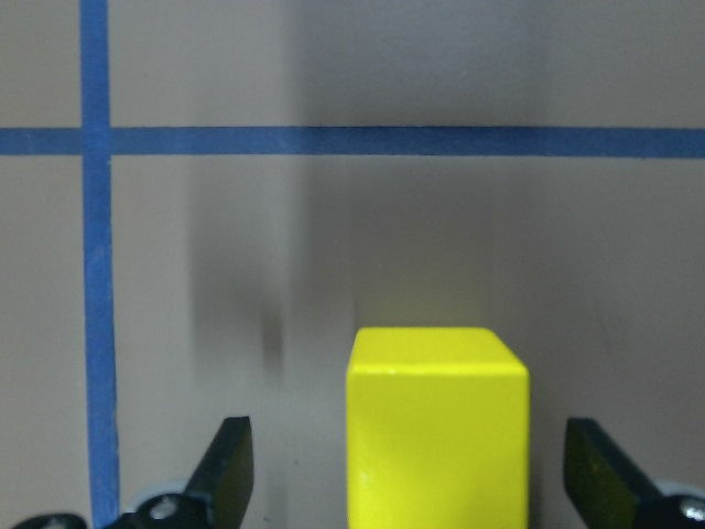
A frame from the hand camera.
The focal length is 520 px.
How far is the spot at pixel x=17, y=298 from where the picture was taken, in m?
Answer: 0.189 m
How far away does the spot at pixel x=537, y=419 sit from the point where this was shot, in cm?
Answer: 18.8 cm
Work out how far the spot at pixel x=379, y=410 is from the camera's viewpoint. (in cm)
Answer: 13.7 cm
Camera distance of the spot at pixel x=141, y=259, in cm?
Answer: 18.7 cm
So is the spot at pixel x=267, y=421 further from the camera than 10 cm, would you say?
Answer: yes
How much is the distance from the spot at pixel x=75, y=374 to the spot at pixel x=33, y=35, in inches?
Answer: 4.8 in
